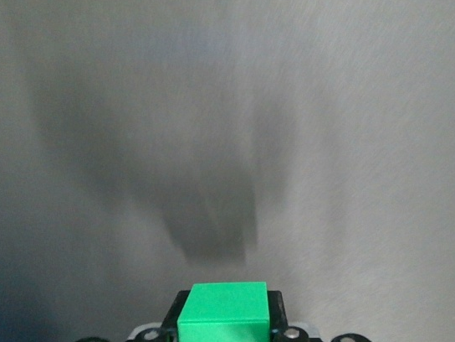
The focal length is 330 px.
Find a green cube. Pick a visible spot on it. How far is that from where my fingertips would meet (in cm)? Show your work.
Where the fingertips would meet: at (230, 323), depth ≈ 16.4 cm
Green cube: at (223, 320), depth ≈ 11.8 cm
Forward = object depth − fingertip depth = 11.8 − 16.4 = -4.6 cm
Right of the fingertips ≈ 0.0 cm
Down from the fingertips ≈ -1.8 cm
Distance = √(forward² + right² + down²) = √((-4.6)² + 0.0² + (-1.8)²) = 4.9 cm
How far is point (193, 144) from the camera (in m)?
0.179
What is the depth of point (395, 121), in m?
0.172
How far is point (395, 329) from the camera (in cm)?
20.7
